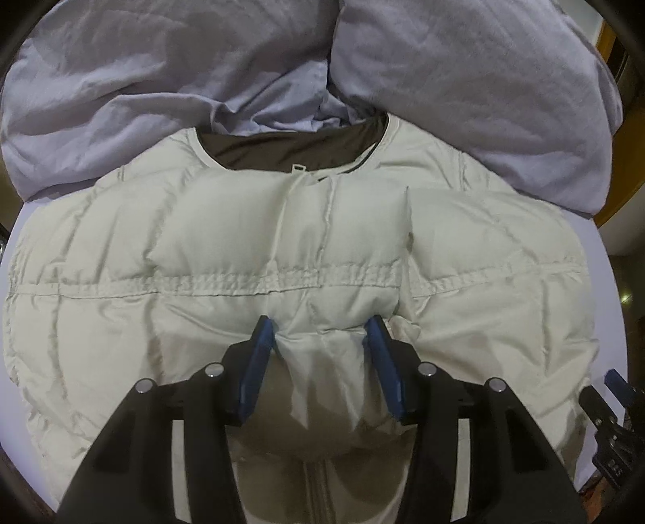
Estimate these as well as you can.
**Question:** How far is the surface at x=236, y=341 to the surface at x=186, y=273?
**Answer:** I get 4.2 cm.

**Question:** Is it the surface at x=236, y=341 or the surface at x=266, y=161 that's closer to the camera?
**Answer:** The surface at x=236, y=341 is closest.

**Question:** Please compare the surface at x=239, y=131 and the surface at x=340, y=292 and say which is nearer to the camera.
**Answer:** Pretty sure it's the surface at x=340, y=292.

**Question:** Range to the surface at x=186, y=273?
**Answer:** Somewhere near 11.1 cm.

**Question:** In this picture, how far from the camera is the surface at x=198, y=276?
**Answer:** It's roughly 11.2 cm from the lens.

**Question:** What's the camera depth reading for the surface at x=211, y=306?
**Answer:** I'd estimate 10.9 cm.

